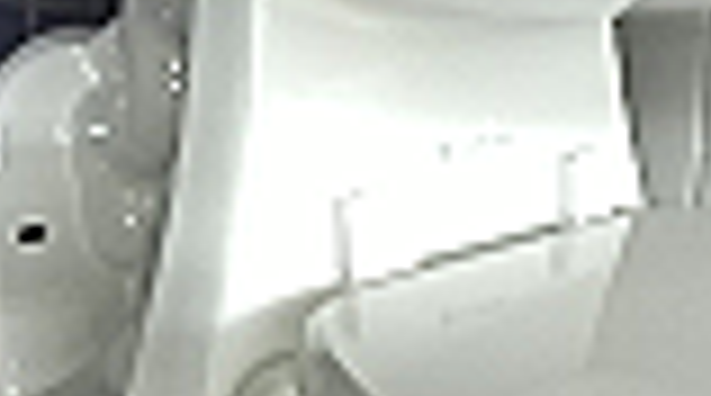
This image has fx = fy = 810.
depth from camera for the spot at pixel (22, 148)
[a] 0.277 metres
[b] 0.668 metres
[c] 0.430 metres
[b]
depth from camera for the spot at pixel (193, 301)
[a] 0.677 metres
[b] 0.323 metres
[b]
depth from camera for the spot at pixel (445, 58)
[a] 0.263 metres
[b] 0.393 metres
[b]
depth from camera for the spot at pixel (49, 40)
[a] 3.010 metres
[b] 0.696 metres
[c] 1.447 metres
[b]
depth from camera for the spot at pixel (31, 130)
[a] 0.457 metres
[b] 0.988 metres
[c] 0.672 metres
[c]
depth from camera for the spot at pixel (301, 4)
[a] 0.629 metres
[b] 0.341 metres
[b]
